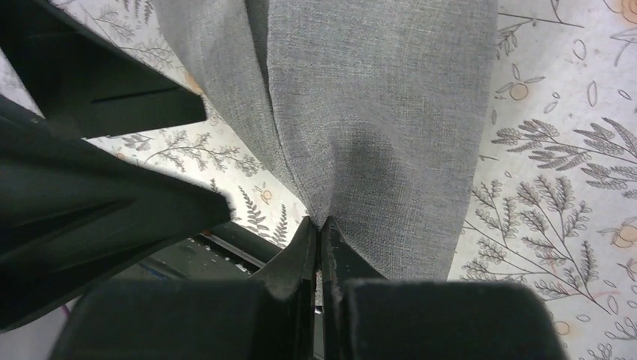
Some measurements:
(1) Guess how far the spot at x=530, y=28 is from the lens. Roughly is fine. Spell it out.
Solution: Eighteen centimetres
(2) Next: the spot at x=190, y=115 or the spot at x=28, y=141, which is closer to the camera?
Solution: The spot at x=28, y=141
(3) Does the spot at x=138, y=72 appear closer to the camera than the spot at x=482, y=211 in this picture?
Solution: Yes
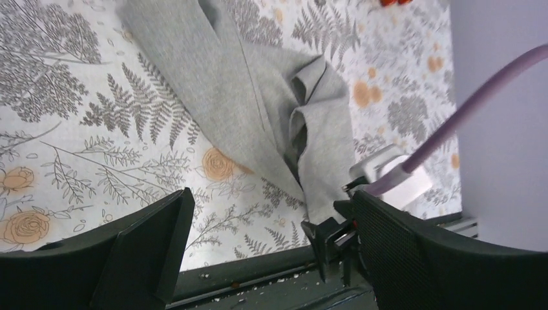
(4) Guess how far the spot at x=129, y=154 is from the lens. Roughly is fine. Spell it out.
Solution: Twenty-seven centimetres
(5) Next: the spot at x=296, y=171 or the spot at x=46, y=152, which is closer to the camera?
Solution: The spot at x=46, y=152
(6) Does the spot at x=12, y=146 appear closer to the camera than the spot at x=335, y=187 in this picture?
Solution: Yes
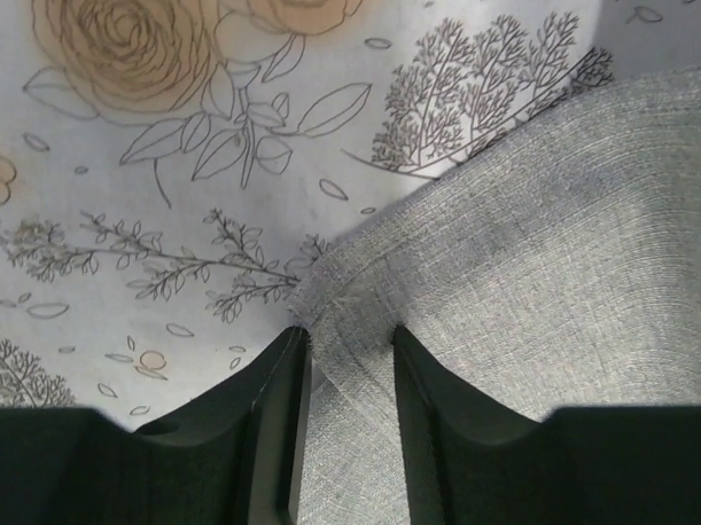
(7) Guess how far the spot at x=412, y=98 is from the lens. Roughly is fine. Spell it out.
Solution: Twelve centimetres
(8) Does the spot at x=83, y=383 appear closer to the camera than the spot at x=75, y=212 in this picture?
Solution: No
